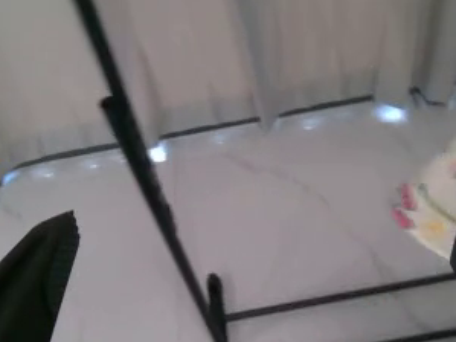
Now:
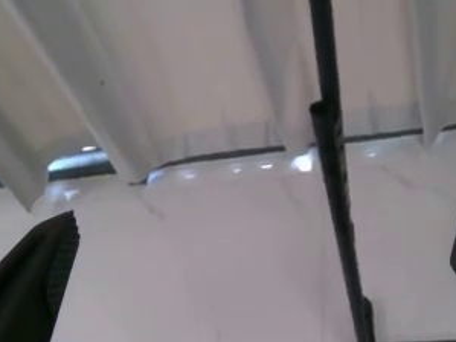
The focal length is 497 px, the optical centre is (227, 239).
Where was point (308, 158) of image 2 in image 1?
[161, 149]
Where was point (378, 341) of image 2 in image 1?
[228, 311]
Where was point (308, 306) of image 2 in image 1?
[165, 288]
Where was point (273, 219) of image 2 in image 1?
[130, 210]
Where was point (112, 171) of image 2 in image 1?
out of view
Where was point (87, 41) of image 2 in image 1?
out of view
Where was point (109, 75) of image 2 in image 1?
out of view
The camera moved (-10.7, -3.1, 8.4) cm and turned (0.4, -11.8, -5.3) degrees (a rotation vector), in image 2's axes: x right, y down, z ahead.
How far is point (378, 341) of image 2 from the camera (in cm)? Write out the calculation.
Same point in image 1: (228, 311)
Lens distortion: small
Corrected for the turn = (228, 311) rotated by (-0.4, 11.8, 5.3) degrees = (325, 321)
Parallax in x = 325 − 378 = -53 px
Pixels from centre = 325 − 227 = 98 px
Depth = (focal length × move right − pixels from centre × move ahead) ÷ parallax = (497 × (-10.7) − 98 × 8.4) ÷ (-53) = (-5317.9 − 823.2) ÷ (-53) = -6141.1 ÷ (-53) = 115.9 cm
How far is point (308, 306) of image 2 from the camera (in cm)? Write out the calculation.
Same point in image 1: (165, 288)
Lens distortion: small
Corrected for the turn = (165, 288) rotated by (-0.4, 11.8, 5.3) degrees = (263, 290)
Parallax in x = 263 − 308 = -45 px
Pixels from centre = 263 − 227 = 36 px
Depth = (focal length × move right − pixels from centre × move ahead) ÷ parallax = (497 × (-10.7) − 36 × 8.4) ÷ (-45) = (-5317.9 − 302.4) ÷ (-45) = -5620.3 ÷ (-45) = 124.9 cm
